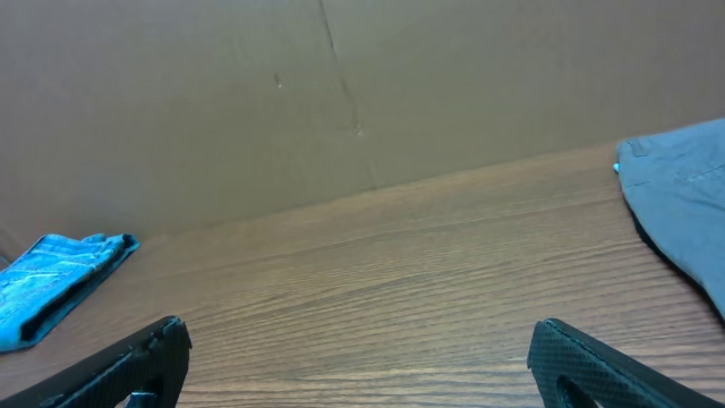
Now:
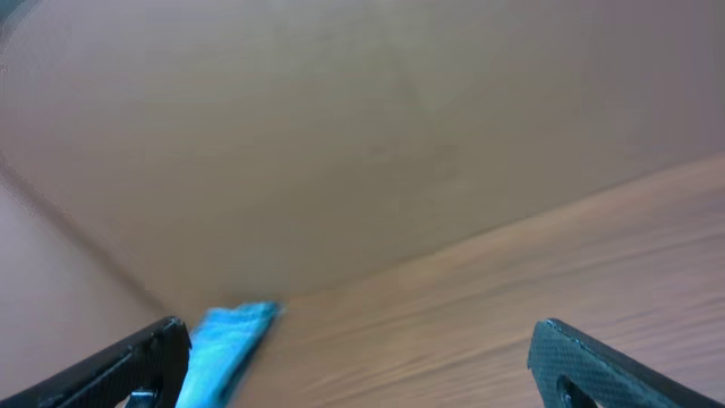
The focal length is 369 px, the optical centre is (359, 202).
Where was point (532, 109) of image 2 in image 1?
[439, 68]
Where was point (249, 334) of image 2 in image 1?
[89, 266]
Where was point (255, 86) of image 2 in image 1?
out of view
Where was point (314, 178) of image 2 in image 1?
[199, 95]
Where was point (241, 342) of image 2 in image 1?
[75, 274]
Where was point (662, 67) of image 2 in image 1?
[553, 54]
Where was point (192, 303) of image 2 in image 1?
[18, 226]
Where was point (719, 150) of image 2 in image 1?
[580, 144]
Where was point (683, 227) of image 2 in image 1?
[543, 198]
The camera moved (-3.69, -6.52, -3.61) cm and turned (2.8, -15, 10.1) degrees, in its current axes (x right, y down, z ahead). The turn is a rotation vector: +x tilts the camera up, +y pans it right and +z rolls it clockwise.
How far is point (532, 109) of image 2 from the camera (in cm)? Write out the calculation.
In image 1: (439, 68)
Lens distortion: small
Without the rotation = (439, 68) rotated by (-2.8, 15, -10.1) degrees = (520, 56)
Shift in y = 56 - 109 = -53 px
Pixels from centre = 56 - 202 = -146 px
Depth = (focal length × move down - pixels from centre × move ahead) / shift = (369 × (-6.52) - (-146) × (-3.61)) / (-53) = (-2405.88 - 527.06) / (-53) = -2932.94 / (-53) = 55.3 cm
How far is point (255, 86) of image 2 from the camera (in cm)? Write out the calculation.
In image 1: out of view, so can't triangulate
Depth by eye ≈ 63.7 cm
